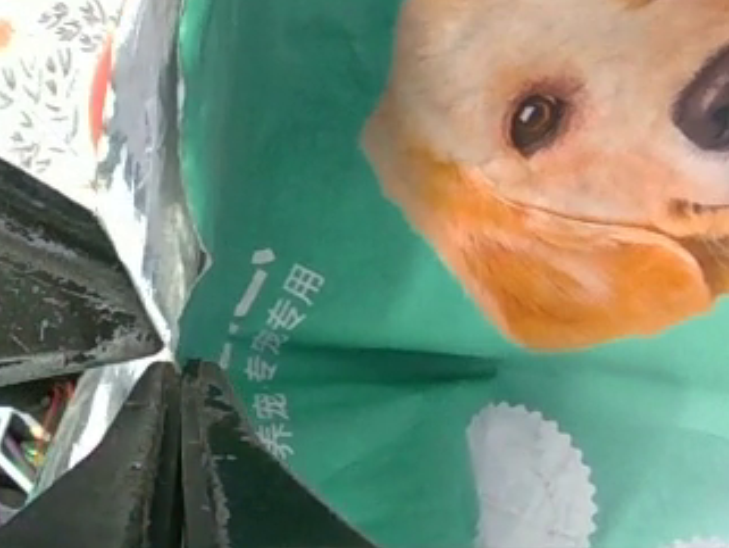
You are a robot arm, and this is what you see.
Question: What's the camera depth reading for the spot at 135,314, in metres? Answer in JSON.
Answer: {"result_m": 0.14}

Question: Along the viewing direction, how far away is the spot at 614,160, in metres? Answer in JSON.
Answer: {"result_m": 0.18}

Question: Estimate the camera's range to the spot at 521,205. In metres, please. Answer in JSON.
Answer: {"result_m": 0.18}

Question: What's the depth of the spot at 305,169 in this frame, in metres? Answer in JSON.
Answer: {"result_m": 0.16}

